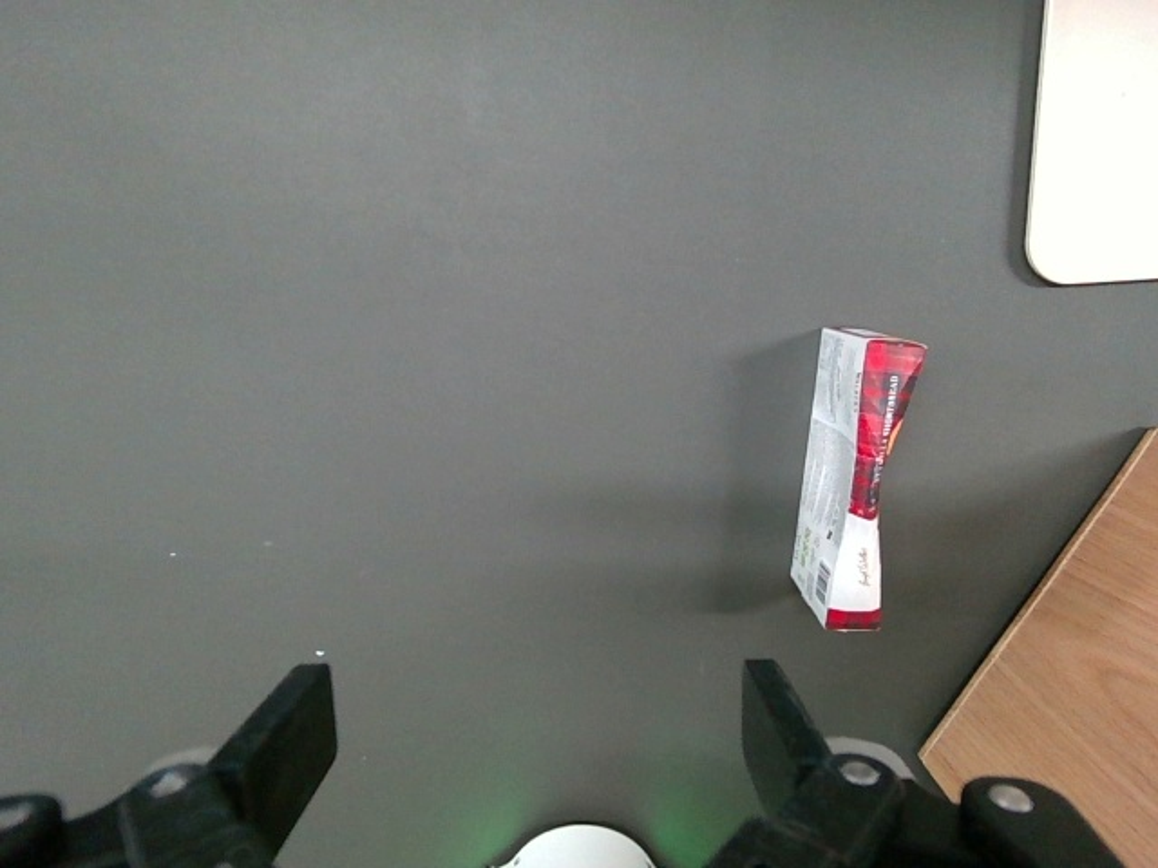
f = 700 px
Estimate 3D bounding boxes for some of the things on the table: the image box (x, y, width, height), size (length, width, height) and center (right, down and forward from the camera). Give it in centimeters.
red and white box: [791, 327, 135, 304], [21.0, 4.0, 11.1], [19.9, 2.7, 52.4] cm

